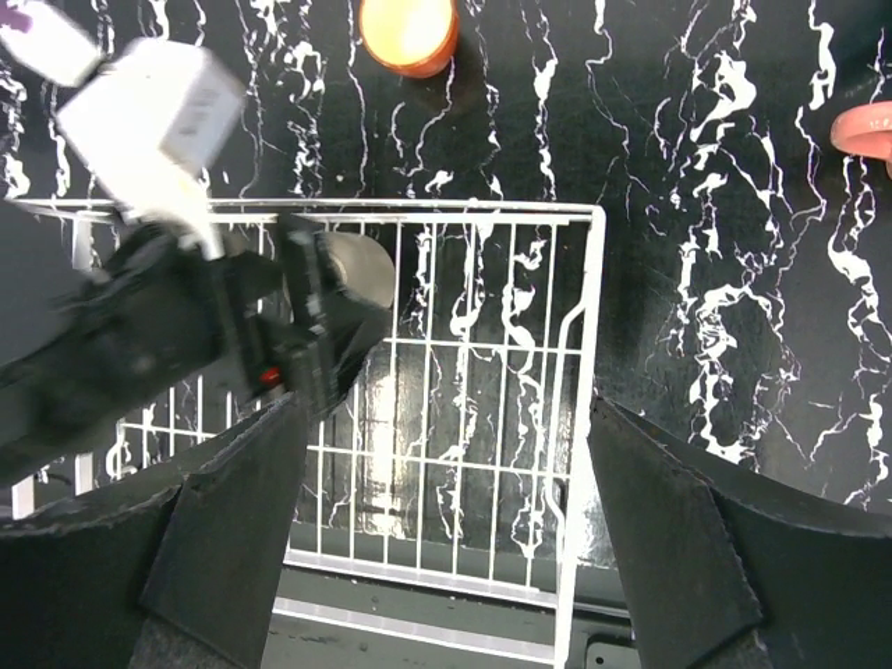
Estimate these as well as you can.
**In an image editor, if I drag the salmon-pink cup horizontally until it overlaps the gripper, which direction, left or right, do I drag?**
left

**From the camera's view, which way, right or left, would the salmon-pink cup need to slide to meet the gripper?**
left

